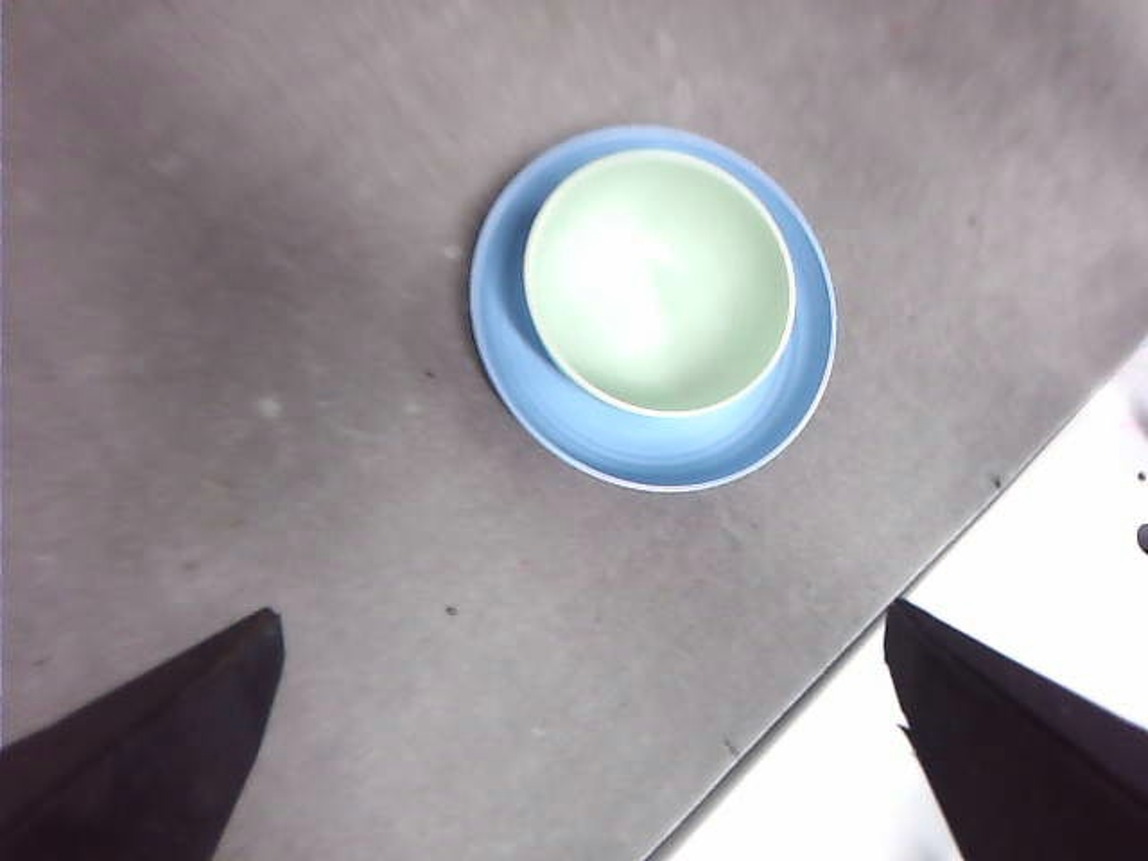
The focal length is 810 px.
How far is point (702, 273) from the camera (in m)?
0.448
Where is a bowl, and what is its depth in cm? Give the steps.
Location: (655, 264)
Edges: (526, 282), (793, 282)
Span in pixels = 793 - 526 = 267 px
Real span ~ 13.7 cm
Distance from the camera = focal length * real span / span in pixels = 810 * 13.7 / 267 = 41.6 cm
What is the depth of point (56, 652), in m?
0.371
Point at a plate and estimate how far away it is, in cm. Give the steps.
Location: (632, 449)
Edges: (470, 308), (834, 308)
Span in pixels = 834 - 470 = 364 px
Real span ~ 20.1 cm
Distance from the camera = focal length * real span / span in pixels = 810 * 20.1 / 364 = 44.7 cm
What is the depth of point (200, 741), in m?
0.100
